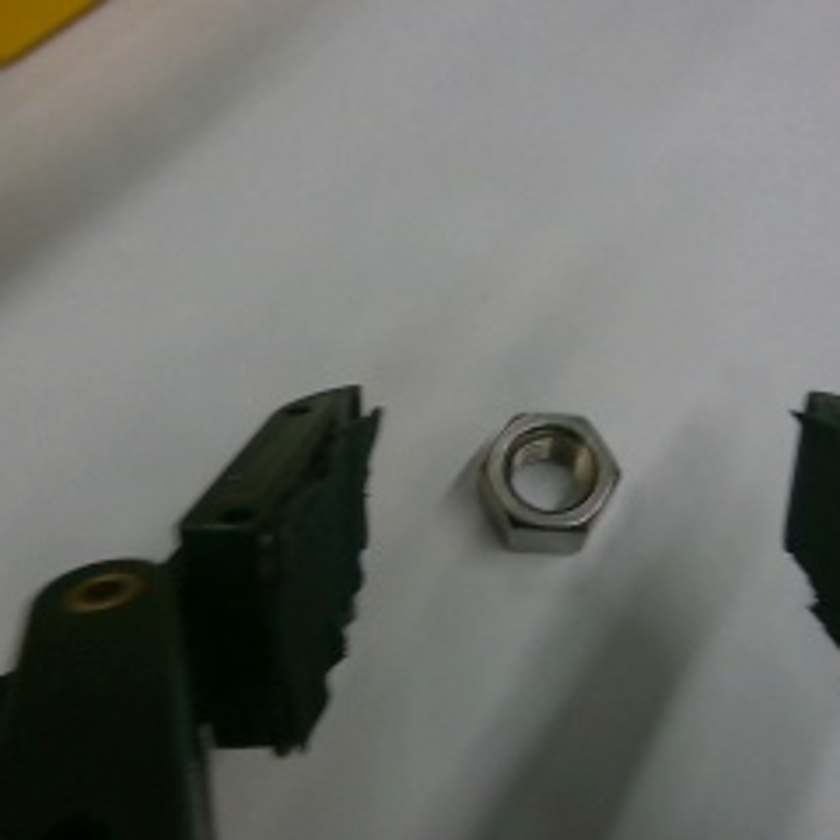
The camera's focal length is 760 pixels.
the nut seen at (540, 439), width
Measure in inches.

0.8in, roughly.

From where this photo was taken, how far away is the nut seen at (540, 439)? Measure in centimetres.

It's 12.6cm away.

